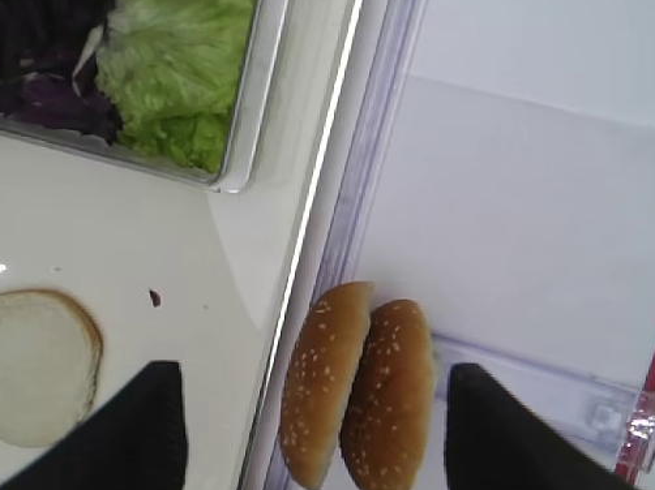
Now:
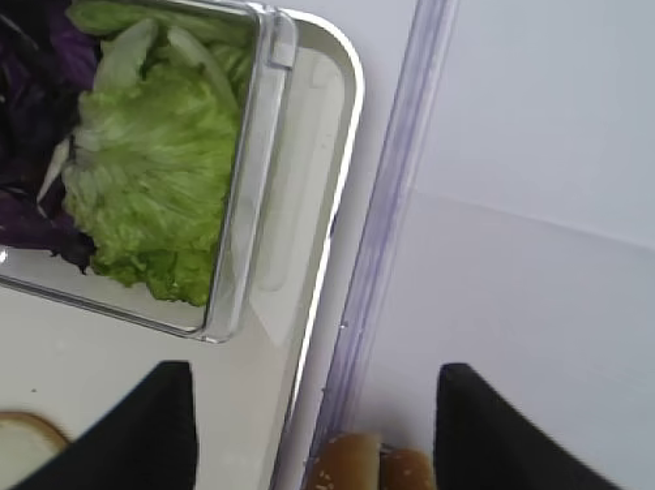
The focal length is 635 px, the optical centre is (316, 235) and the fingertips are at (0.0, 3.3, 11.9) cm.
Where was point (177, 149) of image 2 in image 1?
[200, 26]
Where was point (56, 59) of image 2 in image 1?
out of view
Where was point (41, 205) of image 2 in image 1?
[75, 80]
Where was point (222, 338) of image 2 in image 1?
[236, 189]
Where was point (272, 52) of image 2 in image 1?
out of view
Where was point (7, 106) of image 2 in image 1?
out of view
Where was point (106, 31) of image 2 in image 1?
out of view
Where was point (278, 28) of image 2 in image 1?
out of view
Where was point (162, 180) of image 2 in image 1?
[185, 53]
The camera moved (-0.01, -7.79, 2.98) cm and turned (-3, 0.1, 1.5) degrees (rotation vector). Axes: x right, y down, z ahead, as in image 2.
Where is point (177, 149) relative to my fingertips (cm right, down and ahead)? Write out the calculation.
Match in image 1: (200, 26)
Lens distortion: small
Corrected for the turn = (200, 26) rotated by (3, -0.1, -1.5) degrees = (191, -8)
Disparity in y = -8 - 149 = -157 px
Pixels from centre = -8 - 235 = -243 px
Depth = (focal length × move down - pixels from centre × move ahead) / disparity = (635 × (-7.79) - (-243) × 2.98) / (-157) = (-4946.65 - (-724.14)) / (-157) = -4222.51 / (-157) = 26.9 cm
Right of the camera = (x - centre x) × depth / focal length = (177 - 316) × 26.9 / 635 = -5.9 cm
Down from the camera = (y - centre y) × depth / focal length = (149 - 235) × 26.9 / 635 = -3.6 cm
Offset = (right, down, depth) - fingertips = (-5.9, -3.6, 26.9) - (0.0, 3.3, 11.9) = (-5.9, -6.9, 15.0) cm
Between the fingers? no
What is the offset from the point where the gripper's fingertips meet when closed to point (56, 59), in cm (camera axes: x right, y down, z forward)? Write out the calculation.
Match in image 1: out of view, so can't triangulate
Depth ≈ 28.6 cm
Right of the camera = (x - centre x) × depth / focal length = (56 - 316) × 28.6 / 635 = -11.7 cm
Down from the camera = (y - centre y) × depth / focal length = (59 - 235) × 28.6 / 635 = -7.9 cm
Offset = (right, down, depth) - fingertips = (-11.7, -7.9, 28.6) - (0.0, 3.3, 11.9) = (-11.7, -11.2, 16.7) cm
Between the fingers? no
